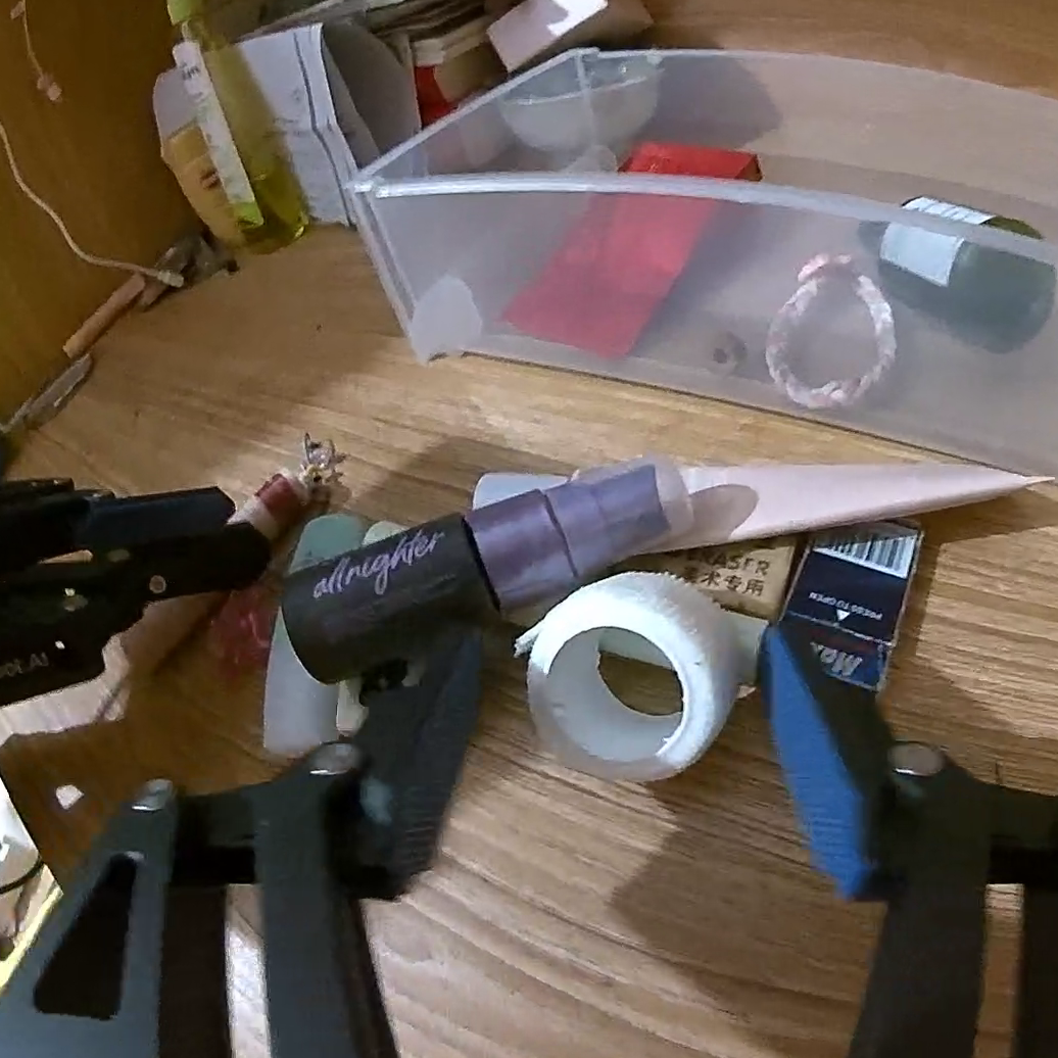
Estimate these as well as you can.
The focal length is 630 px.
Input: More than 7.2 centimetres wide: is that true of the white tape roll? Answer yes or no.
Output: no
Input: Give me the depth of the white tape roll.
Output: roughly 11 centimetres
